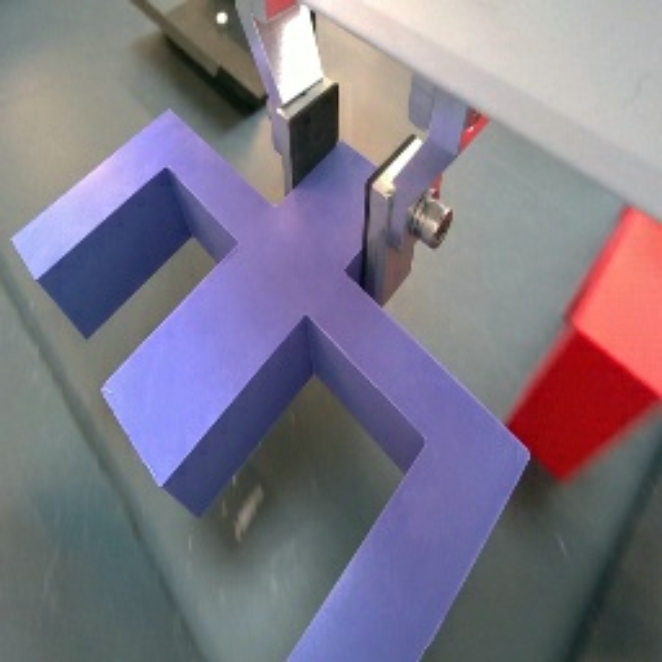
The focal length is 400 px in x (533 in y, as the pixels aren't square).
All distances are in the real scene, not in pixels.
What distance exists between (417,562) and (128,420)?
8.3cm

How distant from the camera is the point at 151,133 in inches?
6.51

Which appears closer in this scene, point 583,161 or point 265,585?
point 583,161

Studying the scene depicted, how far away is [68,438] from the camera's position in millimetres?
176

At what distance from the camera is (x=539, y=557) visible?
0.542 ft

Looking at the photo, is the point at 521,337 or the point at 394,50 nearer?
the point at 394,50

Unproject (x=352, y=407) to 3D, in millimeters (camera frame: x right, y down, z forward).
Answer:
(10, 19, 136)

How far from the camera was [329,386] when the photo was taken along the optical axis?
0.474ft

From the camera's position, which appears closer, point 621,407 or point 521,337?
point 621,407

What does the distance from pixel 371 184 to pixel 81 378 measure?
0.167m

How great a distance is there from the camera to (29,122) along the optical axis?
284mm

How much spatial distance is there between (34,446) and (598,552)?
0.778 feet

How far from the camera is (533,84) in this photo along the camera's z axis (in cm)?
6.1

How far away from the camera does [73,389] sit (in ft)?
0.657

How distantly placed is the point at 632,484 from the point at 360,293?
147 millimetres

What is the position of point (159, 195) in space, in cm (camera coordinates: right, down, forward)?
(-6.6, -4.1, 16.1)

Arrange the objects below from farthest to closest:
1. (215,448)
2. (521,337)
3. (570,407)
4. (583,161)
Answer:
1. (521,337)
2. (570,407)
3. (215,448)
4. (583,161)

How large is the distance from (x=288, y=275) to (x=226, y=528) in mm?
92

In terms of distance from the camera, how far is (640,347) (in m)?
0.128

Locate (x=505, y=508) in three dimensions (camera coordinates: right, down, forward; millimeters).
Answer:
(80, 59, 177)

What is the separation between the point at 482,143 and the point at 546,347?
118mm

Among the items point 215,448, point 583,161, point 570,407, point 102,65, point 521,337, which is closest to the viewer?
point 583,161

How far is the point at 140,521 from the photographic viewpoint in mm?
174
